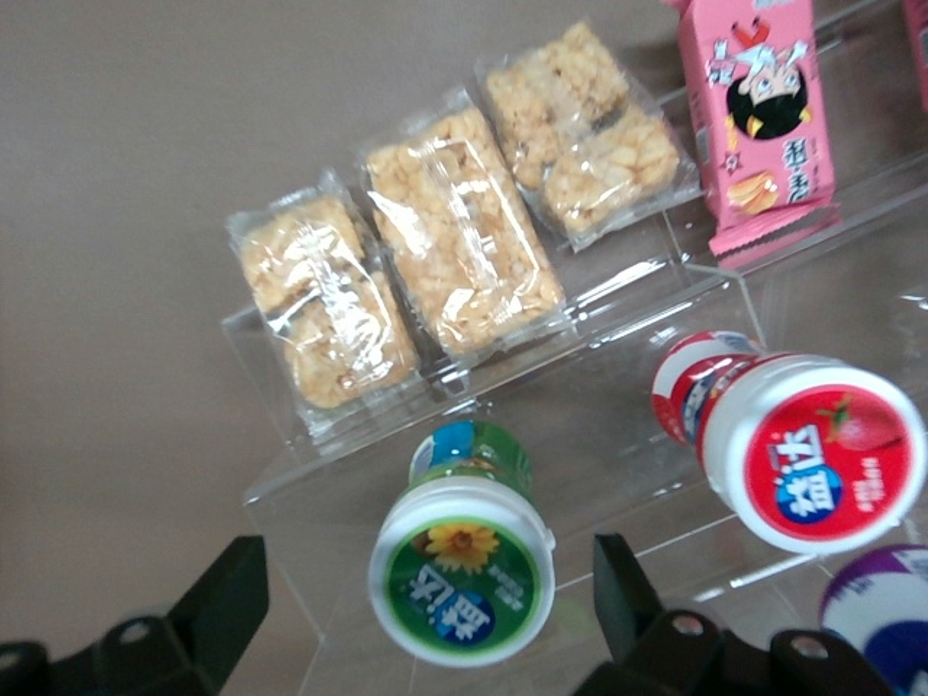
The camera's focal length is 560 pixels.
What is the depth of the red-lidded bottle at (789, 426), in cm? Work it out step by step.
Real span ~ 5.4 cm
Edges: (760, 539), (809, 354)
Span in the image = sqrt((809 - 760)**2 + (539 - 354)**2) = 191 px
Depth = focal length * real span / span in the image = 560 * 5.4 / 191 = 15.8 cm
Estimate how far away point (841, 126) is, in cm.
29.7
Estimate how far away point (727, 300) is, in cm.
29.8
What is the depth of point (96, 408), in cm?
34.0
